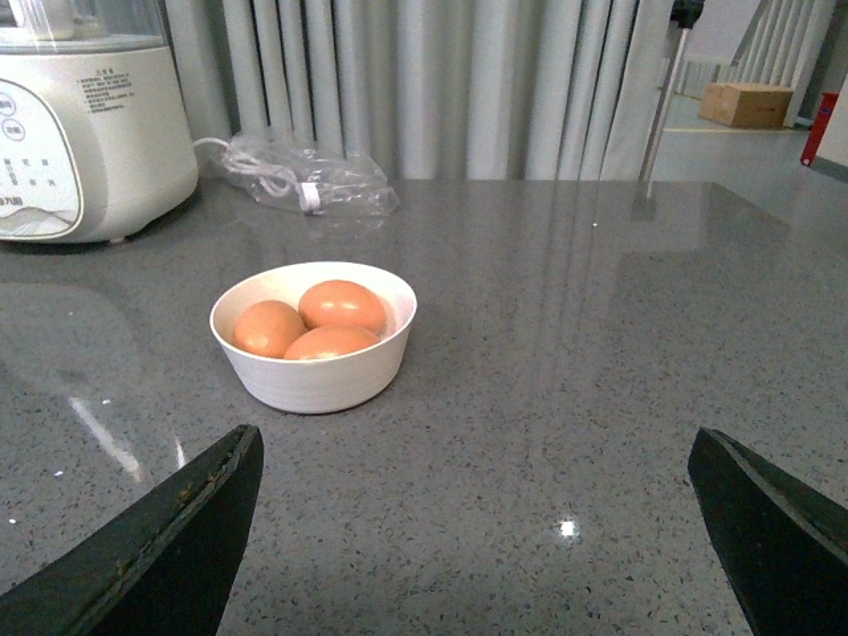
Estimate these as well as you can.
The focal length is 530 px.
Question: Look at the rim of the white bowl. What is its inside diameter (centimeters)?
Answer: 11.1

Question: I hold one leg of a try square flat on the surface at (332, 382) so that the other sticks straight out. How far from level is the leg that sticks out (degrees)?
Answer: 15

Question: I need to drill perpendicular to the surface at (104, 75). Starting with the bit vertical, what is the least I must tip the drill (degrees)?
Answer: 87

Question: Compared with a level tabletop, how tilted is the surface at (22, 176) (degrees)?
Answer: 88

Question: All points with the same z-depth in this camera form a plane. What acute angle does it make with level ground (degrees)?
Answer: 60

